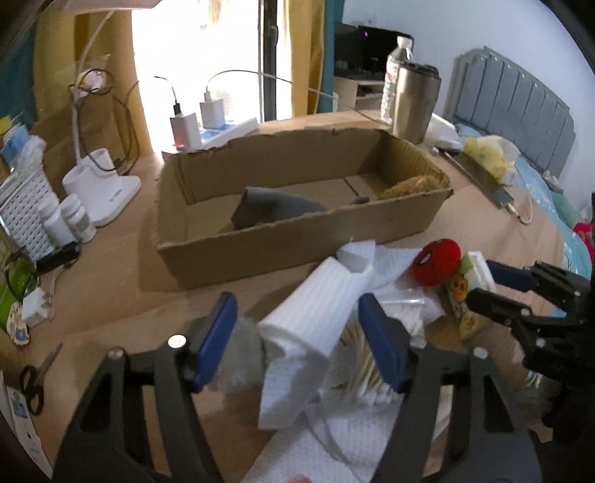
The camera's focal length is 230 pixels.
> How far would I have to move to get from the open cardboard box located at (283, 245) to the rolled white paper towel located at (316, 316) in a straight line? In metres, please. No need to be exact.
Around 0.07 m, point to point.
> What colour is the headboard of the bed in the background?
The headboard is grey.
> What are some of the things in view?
Box, scissors, lamp, bottles, tumbler, chargers, paper towel
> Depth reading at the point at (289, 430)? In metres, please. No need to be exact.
I'd estimate 0.11 m.
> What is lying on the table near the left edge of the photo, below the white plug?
It is a pair of scissors.
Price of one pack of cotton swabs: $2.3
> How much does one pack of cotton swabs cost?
$2.3
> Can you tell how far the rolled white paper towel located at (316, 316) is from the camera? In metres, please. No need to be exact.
Close to 0.10 m.
